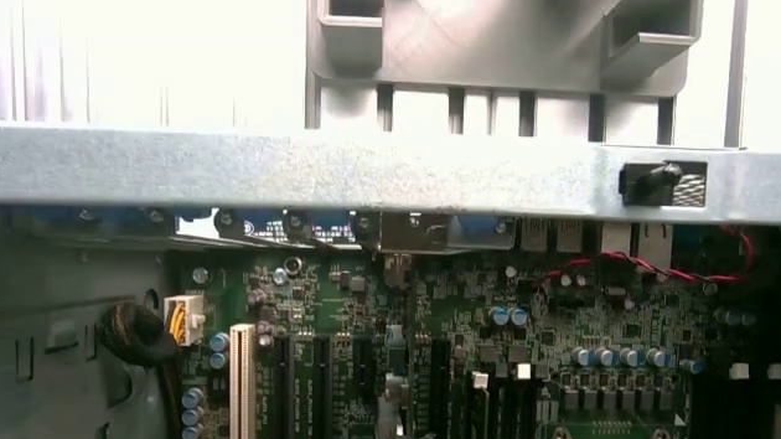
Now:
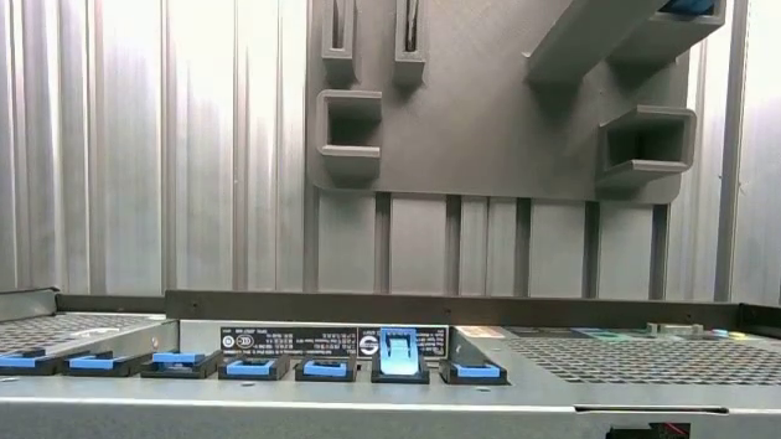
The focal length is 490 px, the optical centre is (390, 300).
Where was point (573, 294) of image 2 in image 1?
hidden
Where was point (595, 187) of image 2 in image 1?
[600, 78]
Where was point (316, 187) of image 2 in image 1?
[318, 77]
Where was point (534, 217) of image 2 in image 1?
[538, 111]
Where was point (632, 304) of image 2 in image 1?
hidden
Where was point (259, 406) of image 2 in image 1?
[260, 131]
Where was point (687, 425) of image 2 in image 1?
[703, 165]
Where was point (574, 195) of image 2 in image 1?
[579, 85]
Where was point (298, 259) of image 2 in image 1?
hidden
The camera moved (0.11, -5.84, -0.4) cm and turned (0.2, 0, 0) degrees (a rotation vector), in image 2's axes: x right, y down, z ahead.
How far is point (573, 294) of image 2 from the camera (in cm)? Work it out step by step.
Match in image 1: hidden, so can't triangulate
Estimated depth ≈ 27.9 cm
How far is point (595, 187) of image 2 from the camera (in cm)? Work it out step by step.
Match in image 1: (600, 78)
Lens distortion: small
With the camera's turn undone = (600, 78) rotated by (-0.2, 0, 0) degrees = (600, 80)
Shift in y = 80 - 187 = -107 px
Pixels from centre = 80 - 300 = -220 px
Depth = (focal length · move down - pixels from centre · move ahead) / shift = (490 · (-5.84) - (-220) · (-0.4)) / (-107) = (-2861.6 - 88) / (-107) = -2949.6 / (-107) = 27.6 cm
